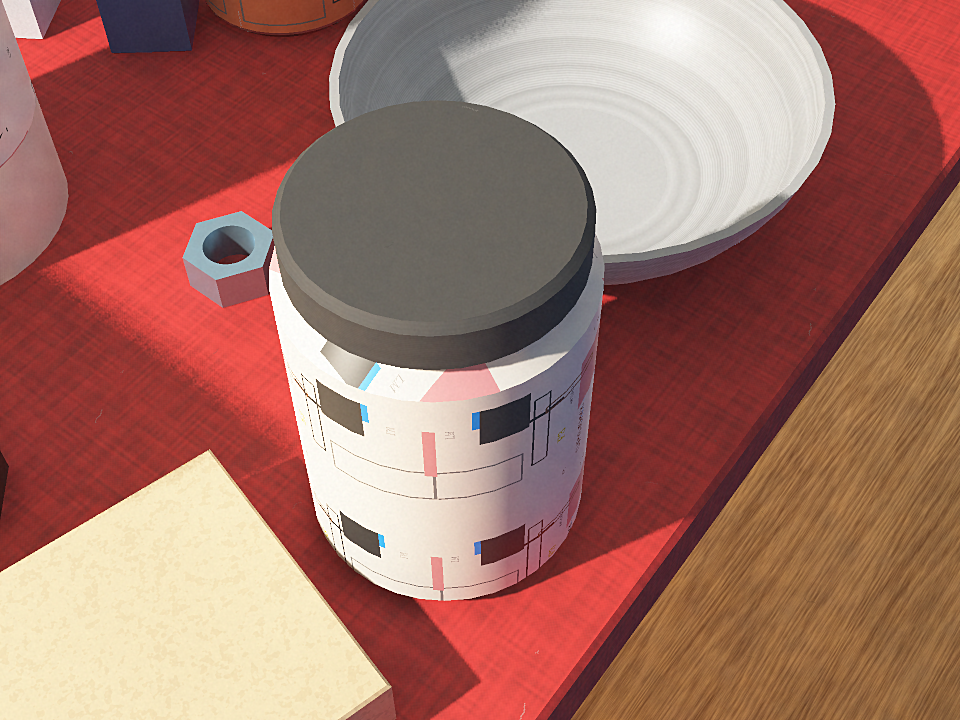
Tell me: the jar at (439, 341) or the bowl at (622, 102), which is nearer the camera?
jar
Which of the point at (318, 204) and the nut at (224, 244) is at the front, depth-wise?
point at (318, 204)
Depth reading at the point at (89, 591), in centimetres? Leave out the unit.
31.9
Please report the distance between the lens and the point at (630, 122). Report lengths in centimetres. Leave out the unit.
44.7
Along the viewing direction, how far away is the point at (478, 549), in centimetres? Leave out the unit.
31.4
